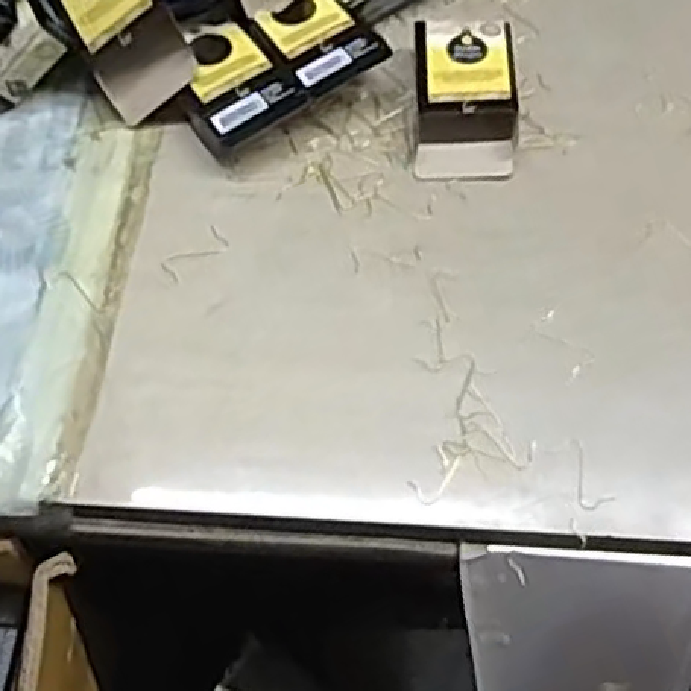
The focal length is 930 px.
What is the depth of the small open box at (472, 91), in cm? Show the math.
Endpoints: (467, 23), (465, 180)
Actual size: about 8.8 cm
Size in pixels = sqrt((467 - 465)^2 + (180 - 23)^2) = 157 px
Depth = focal length * actual size / size in pixels = 930 * 8.8 / 157 = 52.1 cm
